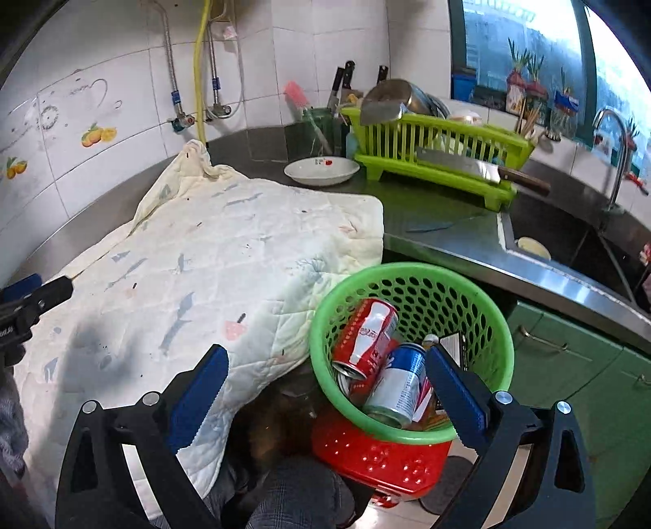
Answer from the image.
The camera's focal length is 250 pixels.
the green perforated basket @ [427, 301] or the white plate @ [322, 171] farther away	The white plate.
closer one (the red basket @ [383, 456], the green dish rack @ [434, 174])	The red basket.
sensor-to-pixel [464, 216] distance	43.4 cm.
